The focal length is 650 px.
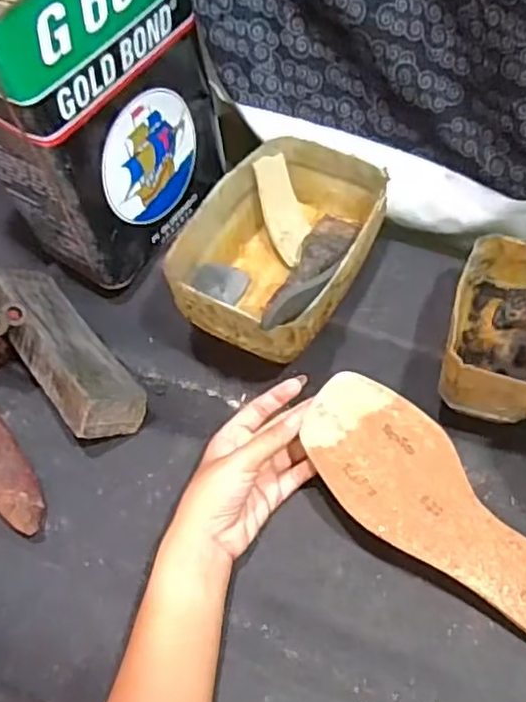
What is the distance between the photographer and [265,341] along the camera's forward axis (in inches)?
18.89

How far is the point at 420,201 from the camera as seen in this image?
70.9 centimetres

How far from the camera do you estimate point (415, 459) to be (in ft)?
1.371

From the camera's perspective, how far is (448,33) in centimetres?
59.2

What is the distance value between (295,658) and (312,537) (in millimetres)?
79

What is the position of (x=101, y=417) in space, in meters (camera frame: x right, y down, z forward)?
(-0.114, 0.049, 0.471)

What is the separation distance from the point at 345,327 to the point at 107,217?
0.205m

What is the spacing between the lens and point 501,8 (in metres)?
0.529

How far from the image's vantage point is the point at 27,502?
1.530 feet

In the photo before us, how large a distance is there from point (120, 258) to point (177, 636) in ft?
1.021

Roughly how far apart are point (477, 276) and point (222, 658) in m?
0.341

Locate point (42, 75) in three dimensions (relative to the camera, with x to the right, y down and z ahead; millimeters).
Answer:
(-133, -166, 423)

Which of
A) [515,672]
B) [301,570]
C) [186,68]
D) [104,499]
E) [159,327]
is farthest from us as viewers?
[159,327]

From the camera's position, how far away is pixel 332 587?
0.422 m

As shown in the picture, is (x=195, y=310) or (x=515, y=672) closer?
(x=515, y=672)

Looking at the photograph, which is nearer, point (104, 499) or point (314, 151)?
point (104, 499)

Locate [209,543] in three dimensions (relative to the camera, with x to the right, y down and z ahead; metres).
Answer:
(-0.033, 0.123, 0.405)

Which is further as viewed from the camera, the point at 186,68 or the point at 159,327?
the point at 159,327

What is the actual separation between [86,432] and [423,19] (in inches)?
18.23

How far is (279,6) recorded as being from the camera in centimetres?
68.4

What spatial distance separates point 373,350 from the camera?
0.524 meters

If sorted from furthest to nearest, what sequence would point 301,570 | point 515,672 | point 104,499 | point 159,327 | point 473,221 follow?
point 473,221 > point 159,327 > point 104,499 > point 301,570 > point 515,672
